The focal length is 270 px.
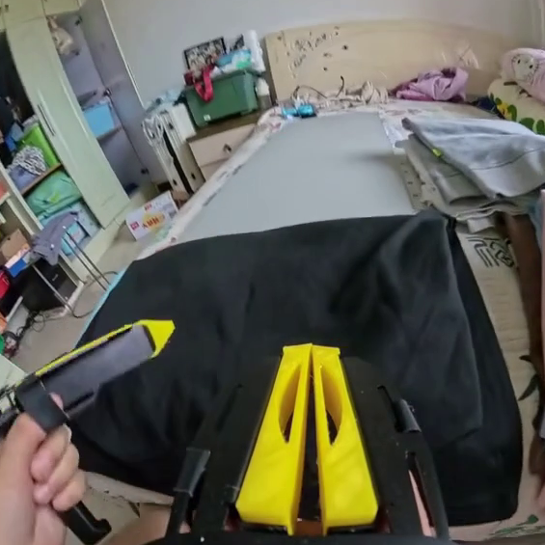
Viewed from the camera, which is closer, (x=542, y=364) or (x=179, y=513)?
(x=179, y=513)

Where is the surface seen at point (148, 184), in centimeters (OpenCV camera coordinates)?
(-135.5, -101.7, 287.9)

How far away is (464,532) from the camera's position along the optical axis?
12.1 cm

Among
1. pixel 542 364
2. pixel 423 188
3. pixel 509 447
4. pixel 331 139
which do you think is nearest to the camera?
pixel 509 447

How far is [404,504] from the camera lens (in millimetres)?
41

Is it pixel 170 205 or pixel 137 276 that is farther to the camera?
pixel 170 205

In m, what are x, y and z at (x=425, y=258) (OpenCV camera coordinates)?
(0.175, -0.025, 0.288)

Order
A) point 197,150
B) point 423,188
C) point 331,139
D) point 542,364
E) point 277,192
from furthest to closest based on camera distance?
point 197,150 → point 331,139 → point 277,192 → point 423,188 → point 542,364

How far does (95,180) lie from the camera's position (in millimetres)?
2194

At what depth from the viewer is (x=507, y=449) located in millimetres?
143

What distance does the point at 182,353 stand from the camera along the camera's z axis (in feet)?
1.02

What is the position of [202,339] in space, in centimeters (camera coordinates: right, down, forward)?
(-8.7, 7.7, 32.0)

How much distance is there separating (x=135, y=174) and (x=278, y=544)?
3.41 metres

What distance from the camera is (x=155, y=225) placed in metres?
2.17

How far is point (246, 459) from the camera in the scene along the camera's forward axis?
0.06 meters

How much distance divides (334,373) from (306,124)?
1469mm

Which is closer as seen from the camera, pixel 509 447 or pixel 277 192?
pixel 509 447

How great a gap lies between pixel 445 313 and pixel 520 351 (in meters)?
0.12

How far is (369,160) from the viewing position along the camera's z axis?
2.302 feet

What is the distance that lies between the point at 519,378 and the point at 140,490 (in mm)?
439

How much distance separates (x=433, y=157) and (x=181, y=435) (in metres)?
0.65

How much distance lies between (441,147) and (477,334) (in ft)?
1.42

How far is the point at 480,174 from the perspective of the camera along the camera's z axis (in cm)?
36.6
